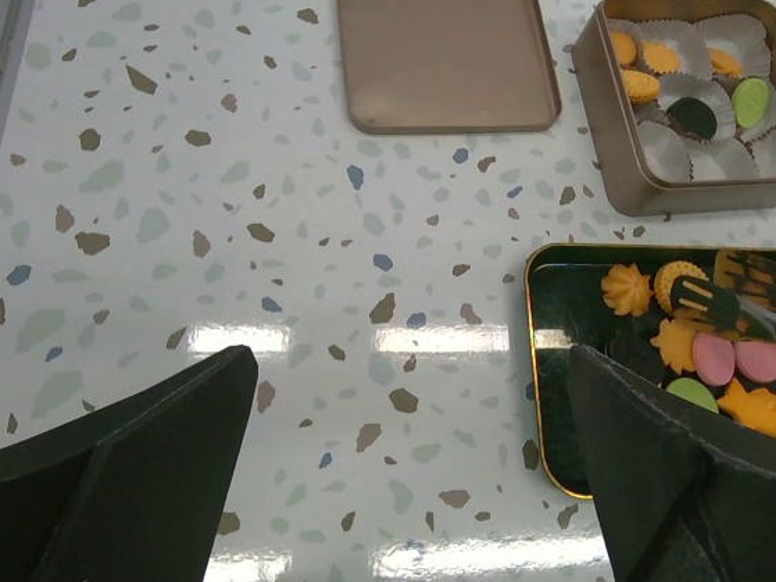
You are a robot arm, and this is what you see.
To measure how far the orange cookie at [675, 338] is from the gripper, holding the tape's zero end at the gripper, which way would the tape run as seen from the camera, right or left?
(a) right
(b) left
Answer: a
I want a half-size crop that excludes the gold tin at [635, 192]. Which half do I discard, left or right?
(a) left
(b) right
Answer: b
